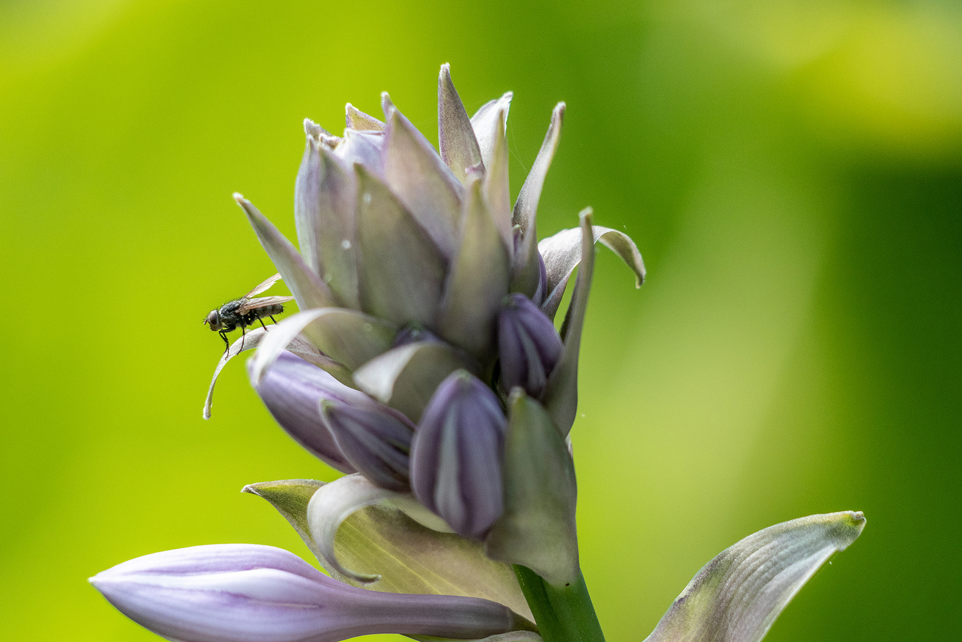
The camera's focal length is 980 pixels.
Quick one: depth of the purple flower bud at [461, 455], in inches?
About 3.0 in from the camera.

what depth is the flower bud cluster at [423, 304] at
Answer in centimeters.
Maybe 8.0 cm.

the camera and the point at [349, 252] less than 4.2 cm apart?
nope

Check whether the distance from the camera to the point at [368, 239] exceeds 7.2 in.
nope

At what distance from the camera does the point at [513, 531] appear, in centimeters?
About 8.1 cm.

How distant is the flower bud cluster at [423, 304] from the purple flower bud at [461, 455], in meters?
~0.013 m

